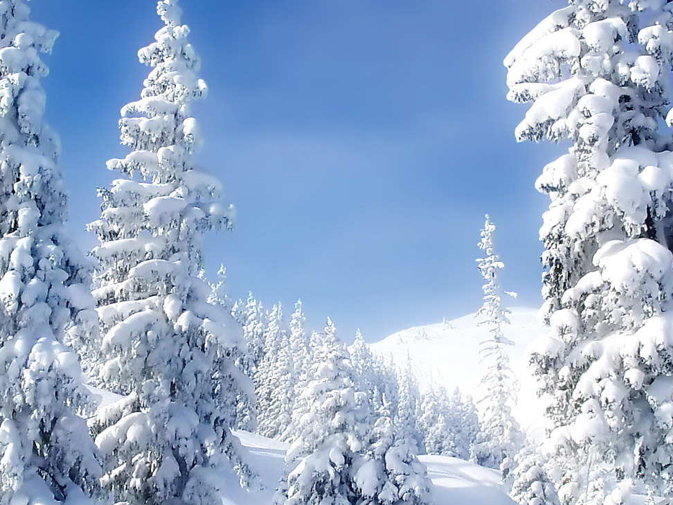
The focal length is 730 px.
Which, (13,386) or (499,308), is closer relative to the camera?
(13,386)

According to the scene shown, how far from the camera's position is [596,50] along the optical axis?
1253cm

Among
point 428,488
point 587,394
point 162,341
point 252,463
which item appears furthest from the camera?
point 252,463

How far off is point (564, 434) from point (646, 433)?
1310mm

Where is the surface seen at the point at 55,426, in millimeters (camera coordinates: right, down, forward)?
(-5801, 3586, 14887)

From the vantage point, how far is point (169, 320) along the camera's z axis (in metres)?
17.0

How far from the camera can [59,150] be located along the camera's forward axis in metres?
16.2

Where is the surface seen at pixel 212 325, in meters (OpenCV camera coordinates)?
(-2.87, 1.70, 16.86)

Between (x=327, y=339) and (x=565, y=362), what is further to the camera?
(x=327, y=339)

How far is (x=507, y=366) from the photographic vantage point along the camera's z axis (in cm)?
4985

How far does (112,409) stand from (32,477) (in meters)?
2.91

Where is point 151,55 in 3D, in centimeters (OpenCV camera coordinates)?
(-479, -508, 1867)

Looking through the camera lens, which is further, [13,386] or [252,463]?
[252,463]

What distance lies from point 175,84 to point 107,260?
4.71 meters

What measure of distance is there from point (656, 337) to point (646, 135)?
3.78 meters

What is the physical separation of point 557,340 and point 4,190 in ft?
38.2

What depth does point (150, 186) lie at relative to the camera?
693 inches

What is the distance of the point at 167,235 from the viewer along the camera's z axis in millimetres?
17486

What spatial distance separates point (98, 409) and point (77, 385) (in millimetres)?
2684

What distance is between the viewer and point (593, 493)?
13.1 metres

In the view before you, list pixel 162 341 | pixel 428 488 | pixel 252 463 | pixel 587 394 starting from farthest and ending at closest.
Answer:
pixel 252 463, pixel 428 488, pixel 162 341, pixel 587 394

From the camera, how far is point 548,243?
12870 millimetres

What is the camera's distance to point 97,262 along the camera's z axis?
1621cm
